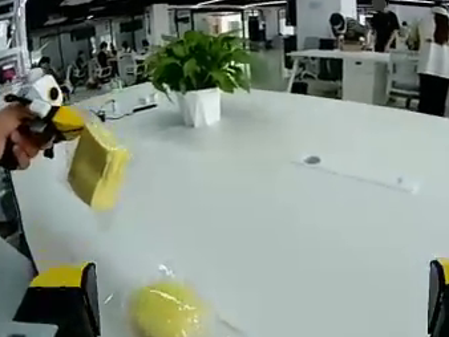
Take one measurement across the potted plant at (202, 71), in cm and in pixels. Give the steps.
True size ≈ 26.5 cm
Edges: (175, 95), (238, 41)
Size in pixels = sqrt((238 - 175)^2 + (95 - 41)^2) = 83 px
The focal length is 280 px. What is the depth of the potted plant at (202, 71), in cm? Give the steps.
Distance from the camera = focal length * true size / size in pixels = 280 * 26.5 / 83 = 89.4 cm
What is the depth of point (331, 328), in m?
0.260
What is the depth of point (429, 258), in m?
0.335
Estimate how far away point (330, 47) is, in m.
4.845
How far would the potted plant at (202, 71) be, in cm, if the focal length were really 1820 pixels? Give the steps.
Distance from the camera = focal length * true size / size in pixels = 1820 * 26.5 / 83 = 581.1 cm
